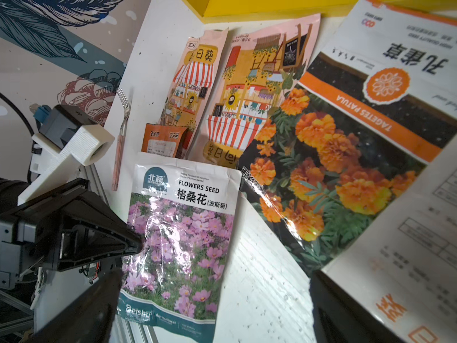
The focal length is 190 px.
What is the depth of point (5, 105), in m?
0.462
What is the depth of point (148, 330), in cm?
26.1
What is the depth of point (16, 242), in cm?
15.5
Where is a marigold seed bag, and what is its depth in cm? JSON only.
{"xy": [323, 148], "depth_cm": 15.4}
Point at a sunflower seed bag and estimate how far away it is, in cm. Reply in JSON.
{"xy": [192, 86], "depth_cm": 28.6}
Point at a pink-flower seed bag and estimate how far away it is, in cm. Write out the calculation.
Location: (181, 237)
Opposite edges: (160, 327), (190, 161)
Apparent size = sqrt((190 - 160)**2 + (327 - 161)**2) = 169 px
Actual size ~ 16.7 cm
Depth = focal length * actual size / apparent size = 190 * 16.7 / 169 = 18.8 cm
